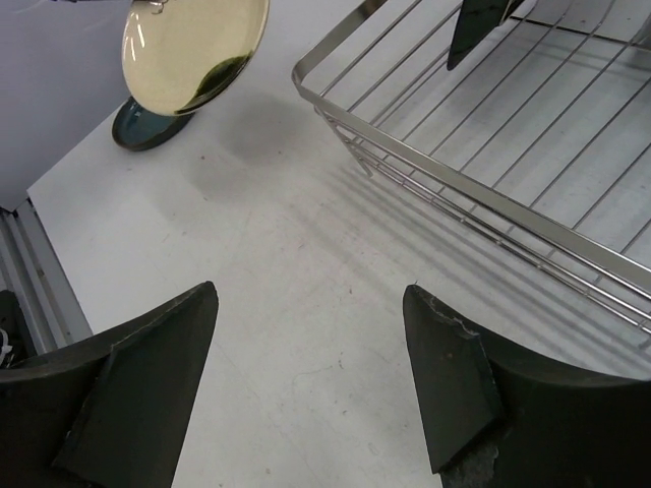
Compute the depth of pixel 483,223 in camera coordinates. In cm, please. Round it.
About 28 cm
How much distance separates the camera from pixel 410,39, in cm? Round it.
About 44 cm
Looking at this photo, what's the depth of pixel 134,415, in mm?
About 85 mm
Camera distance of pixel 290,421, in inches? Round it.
About 11 in
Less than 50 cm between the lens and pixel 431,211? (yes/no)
Yes
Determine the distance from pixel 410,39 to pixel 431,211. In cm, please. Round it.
About 23 cm
